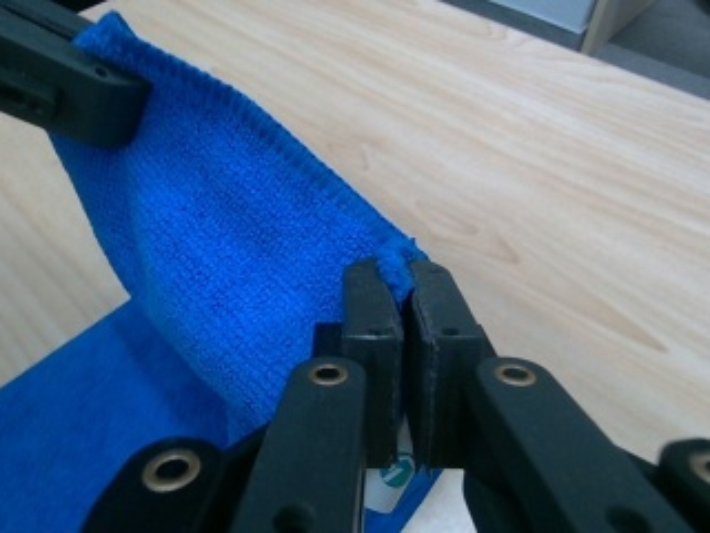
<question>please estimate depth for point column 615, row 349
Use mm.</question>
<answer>Looks like 207 mm.</answer>
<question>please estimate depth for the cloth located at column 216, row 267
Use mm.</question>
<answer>Looks like 127 mm.</answer>
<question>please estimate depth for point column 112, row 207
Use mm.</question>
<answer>Looks like 136 mm.</answer>
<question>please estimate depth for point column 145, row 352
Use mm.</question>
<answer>Looks like 209 mm.</answer>
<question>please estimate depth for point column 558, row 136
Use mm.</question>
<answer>Looks like 289 mm.</answer>
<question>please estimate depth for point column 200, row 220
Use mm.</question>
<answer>Looks like 129 mm.</answer>
